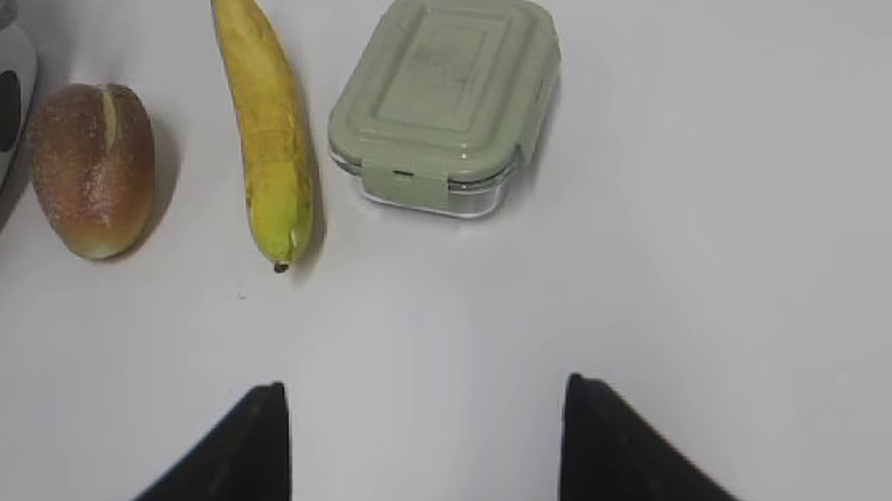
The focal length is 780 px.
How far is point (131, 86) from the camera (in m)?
0.532
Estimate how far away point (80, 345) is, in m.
0.412
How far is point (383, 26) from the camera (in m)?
0.455
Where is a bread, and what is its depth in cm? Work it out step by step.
Pixel: (88, 136)
Edge pixels: (91, 86), (91, 257)
Apparent size = 257 - 86 = 171 px
Real size ~ 9.7 cm
Distance from the camera = focal length * real size / apparent size = 780 * 9.7 / 171 = 44.2 cm
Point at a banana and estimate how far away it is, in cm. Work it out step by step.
Pixel: (265, 99)
Edge pixels: (237, 111), (299, 98)
Apparent size = sqrt((299 - 237)**2 + (111 - 98)**2) = 63 px
Real size ~ 3.7 cm
Distance from the camera = focal length * real size / apparent size = 780 * 3.7 / 63 = 45.8 cm
